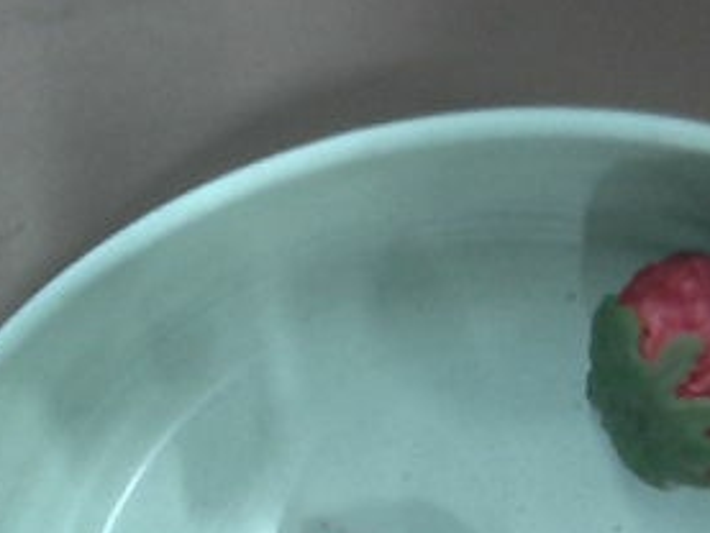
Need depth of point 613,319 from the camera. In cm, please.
It's roughly 15.9 centimetres from the lens.
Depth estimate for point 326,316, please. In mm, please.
About 173 millimetres from the camera.
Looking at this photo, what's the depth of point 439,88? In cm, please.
17.1 centimetres, roughly.
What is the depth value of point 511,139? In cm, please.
Approximately 15.1 centimetres.
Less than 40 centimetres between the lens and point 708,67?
Yep
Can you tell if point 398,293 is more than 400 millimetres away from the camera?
Nope
